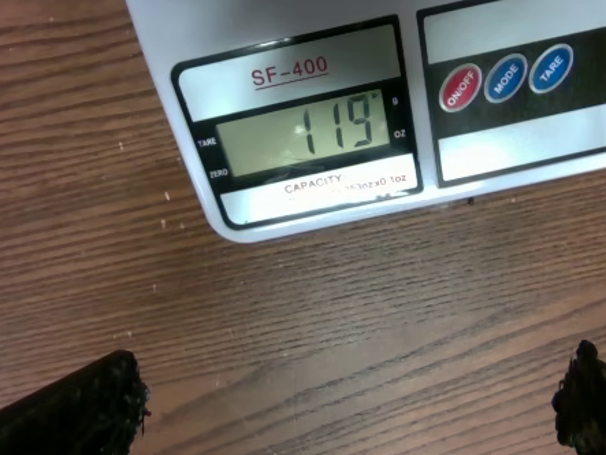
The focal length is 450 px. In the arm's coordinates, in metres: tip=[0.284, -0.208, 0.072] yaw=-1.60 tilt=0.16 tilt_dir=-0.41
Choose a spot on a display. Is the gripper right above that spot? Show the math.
Display: pixel (307, 130)
Going straight down, the gripper lands at: (346, 244)
Offset right in the picture: about -0.013 m
Offset up in the picture: about 0.046 m
Picture right, in the arm's axes = (cos(yaw), sin(yaw)) = (cos(-1.60), sin(-1.60)) = (-0.029, -1.000)
Picture up, in the arm's axes = (-sin(yaw), cos(yaw)) = (1.000, -0.029)
Move = offset right * picture right + offset up * picture up = -0.013 * (-0.029, -1.000) + 0.046 * (1.000, -0.029) = (0.046, 0.012) m
Target = tip + move = (0.284, -0.208) + (0.046, 0.012) = (0.330, -0.196) m
Length of the move = sqrt(0.046^2 + 0.012^2) = 0.048 m
Lined up (within 0.02 m)? 0.048 >= 0.02, so no
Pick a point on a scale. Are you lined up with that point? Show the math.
Scale: pixel (524, 130)
Going straight down, the gripper lands at: (346, 244)
Offset right in the picture: about 0.058 m
Offset up in the picture: about 0.046 m
Picture right, in the arm's axes = (cos(yaw), sin(yaw)) = (cos(-1.60), sin(-1.60)) = (-0.029, -1.000)
Picture up, in the arm's axes = (-sin(yaw), cos(yaw)) = (1.000, -0.029)
Move = offset right * picture right + offset up * picture up = 0.058 * (-0.029, -1.000) + 0.046 * (1.000, -0.029) = (0.044, -0.059) m
Target = tip + move = (0.284, -0.208) + (0.044, -0.059) = (0.328, -0.267) m
Length of the move = sqrt(0.044^2 + (-0.059)^2) = 0.074 m
Lined up (within 0.02 m)? 0.074 >= 0.02, so no
